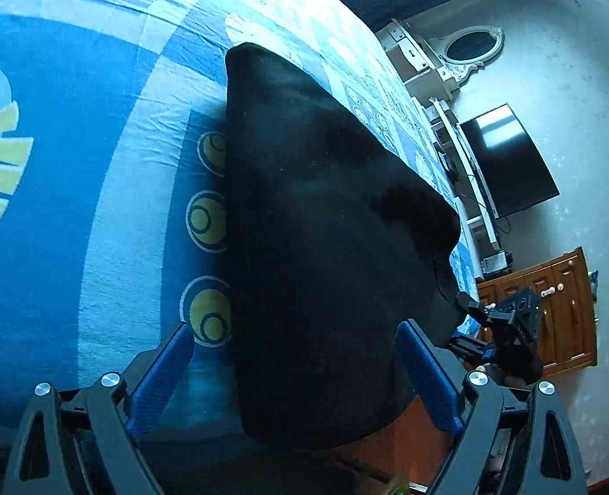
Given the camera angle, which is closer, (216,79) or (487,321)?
(216,79)

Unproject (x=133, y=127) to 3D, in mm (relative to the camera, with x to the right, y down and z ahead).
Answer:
(-94, -67, 120)

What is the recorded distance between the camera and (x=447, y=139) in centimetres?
181.2

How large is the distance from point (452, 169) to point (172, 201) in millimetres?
2047

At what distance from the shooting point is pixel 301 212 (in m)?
0.136

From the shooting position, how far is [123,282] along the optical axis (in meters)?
0.099

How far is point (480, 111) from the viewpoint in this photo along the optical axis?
1801 mm

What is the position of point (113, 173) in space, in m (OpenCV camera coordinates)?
(-0.094, -0.037, 0.107)

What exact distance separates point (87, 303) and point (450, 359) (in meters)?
0.144

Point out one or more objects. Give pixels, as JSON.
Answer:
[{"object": "blue bedspread", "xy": [52, 193]}, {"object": "black pants", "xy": [322, 246]}]

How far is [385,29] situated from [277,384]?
3.335 meters

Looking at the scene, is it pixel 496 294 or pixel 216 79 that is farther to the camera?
pixel 496 294

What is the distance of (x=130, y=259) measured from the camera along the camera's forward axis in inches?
4.12

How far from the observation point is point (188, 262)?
0.127 m

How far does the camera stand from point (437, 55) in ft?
6.782

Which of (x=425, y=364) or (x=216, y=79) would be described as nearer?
(x=425, y=364)

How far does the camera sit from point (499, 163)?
4.865ft

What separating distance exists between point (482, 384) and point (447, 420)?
16 mm
